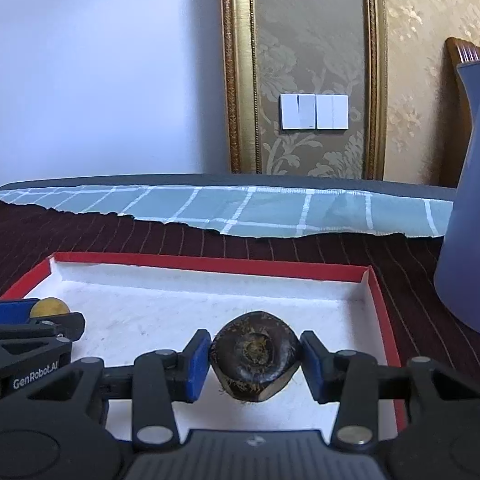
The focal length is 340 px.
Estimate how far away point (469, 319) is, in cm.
24.6
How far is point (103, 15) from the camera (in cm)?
69.5
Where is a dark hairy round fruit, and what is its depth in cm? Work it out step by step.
Position in the image: (254, 353)
Edges: (219, 380), (292, 330)
Size in the image = sqrt((292 - 219)^2 + (380 - 330)^2) = 88 px
Physical size ≈ 3.5 cm
Depth = focal length * physical size / size in the image = 340 * 3.5 / 88 = 13.5 cm
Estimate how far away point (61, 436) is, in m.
0.050
